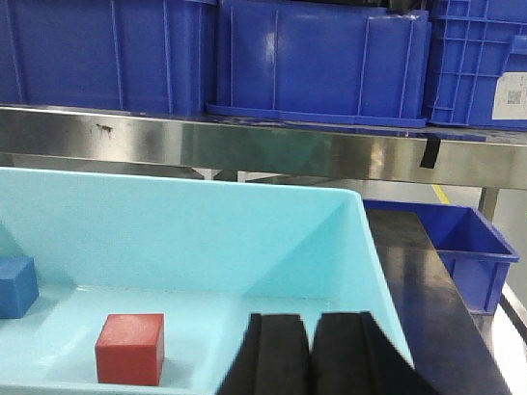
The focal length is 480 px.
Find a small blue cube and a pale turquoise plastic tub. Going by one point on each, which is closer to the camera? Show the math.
Small blue cube: at (15, 286), depth ~ 34.8 cm
Pale turquoise plastic tub: at (193, 226), depth ~ 38.6 cm
Depths: 34.8 < 38.6
Answer: small blue cube
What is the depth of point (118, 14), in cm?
61.4
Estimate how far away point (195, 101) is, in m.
0.677
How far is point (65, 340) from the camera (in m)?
0.337
